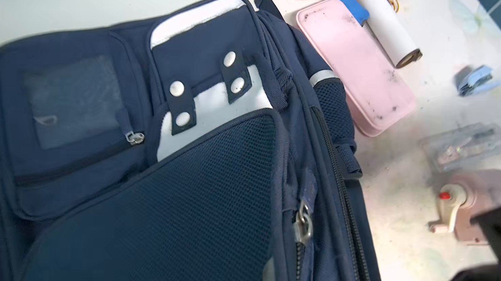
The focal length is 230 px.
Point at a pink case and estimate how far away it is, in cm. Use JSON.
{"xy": [380, 96], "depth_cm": 31.6}
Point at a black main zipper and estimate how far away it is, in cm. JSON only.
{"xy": [29, 179], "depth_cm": 20.5}
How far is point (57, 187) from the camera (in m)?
0.209
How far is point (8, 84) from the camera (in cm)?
23.3
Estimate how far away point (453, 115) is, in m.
0.374
